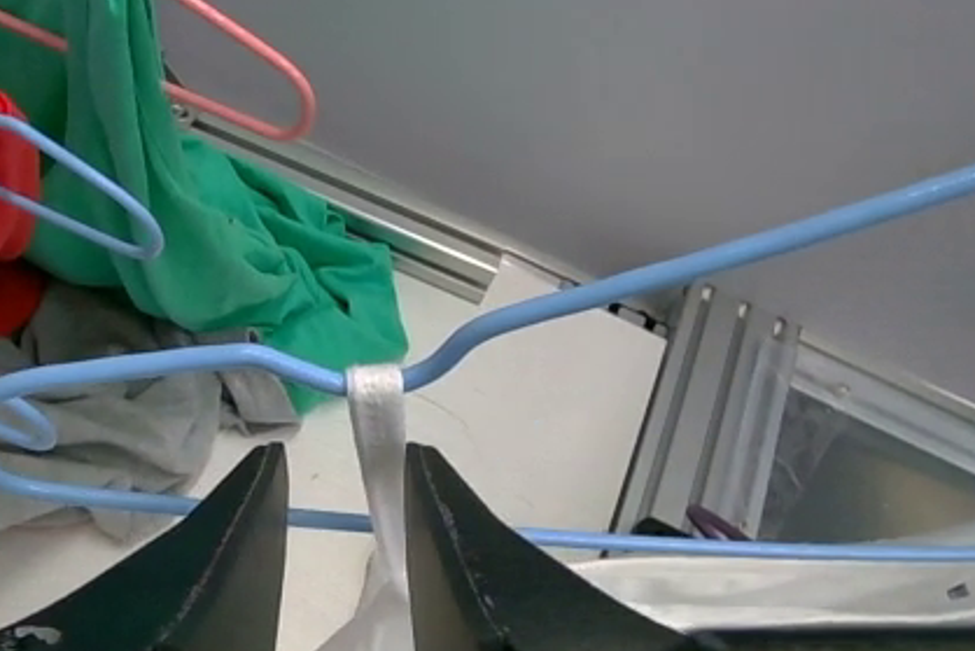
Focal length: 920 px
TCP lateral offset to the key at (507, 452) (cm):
Not in view.
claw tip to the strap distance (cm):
1.0
